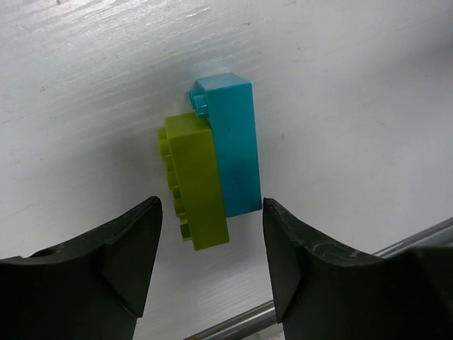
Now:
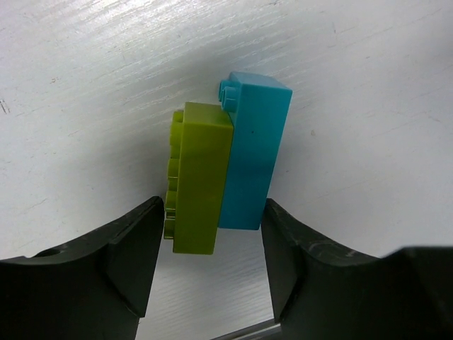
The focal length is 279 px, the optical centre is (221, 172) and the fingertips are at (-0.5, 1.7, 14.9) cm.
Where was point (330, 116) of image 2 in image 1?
[296, 121]
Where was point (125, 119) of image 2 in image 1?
[113, 125]
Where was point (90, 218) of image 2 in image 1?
[77, 222]
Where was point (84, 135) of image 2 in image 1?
[71, 141]
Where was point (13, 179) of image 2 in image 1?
out of view
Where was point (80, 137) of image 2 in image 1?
[67, 143]
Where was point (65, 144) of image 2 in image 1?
[52, 150]
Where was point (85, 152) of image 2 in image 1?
[72, 157]
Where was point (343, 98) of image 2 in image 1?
[307, 105]
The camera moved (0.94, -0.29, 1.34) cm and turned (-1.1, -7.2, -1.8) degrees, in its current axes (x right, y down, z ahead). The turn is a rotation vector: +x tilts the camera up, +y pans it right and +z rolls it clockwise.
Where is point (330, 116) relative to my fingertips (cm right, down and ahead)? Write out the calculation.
In image 1: (296, 121)
Lens distortion: small
With the camera's turn undone = (296, 121) rotated by (1.1, 7.2, 1.8) degrees = (337, 116)
Disparity in x = 337 - 330 = 7 px, too small to triangulate
Estimated depth ≈ 13.9 cm
Right of the camera = (x - centre x) · depth / focal length = (330 - 221) · 13.9 / 279 = 5.4 cm
Down from the camera = (y - centre y) · depth / focal length = (116 - 172) · 13.9 / 279 = -2.8 cm
From the fingertips = (right, down, depth) - fingertips = (5.4, -2.8, 13.9) - (-0.5, 1.7, 14.9) = (5.9, -4.5, -1.0) cm
Would closing now pinch that exact spot? no
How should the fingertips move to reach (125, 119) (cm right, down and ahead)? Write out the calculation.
In image 1: (113, 125)
Lens distortion: small
With the camera's turn undone = (113, 125) rotated by (1.1, 7.2, 1.8) degrees = (153, 119)
Disparity in x = 153 - 125 = 28 px
Pixels from centre = 153 - 221 = -68 px
Depth = (focal length · move right - pixels from centre · move ahead) / disparity = (279 · 0.94 - (-68) · 1.34) / 28 = (262.26 - (-91.12)) / 28 = 353.38 / 28 = 12.6 cm
Right of the camera = (x - centre x) · depth / focal length = (125 - 221) · 12.6 / 279 = -4.3 cm
Down from the camera = (y - centre y) · depth / focal length = (119 - 172) · 12.6 / 279 = -2.4 cm
From the fingertips = (right, down, depth) - fingertips = (-4.3, -2.4, 12.6) - (-0.5, 1.7, 14.9) = (-3.8, -4.1, -2.3) cm
Would closing now pinch that exact spot? no
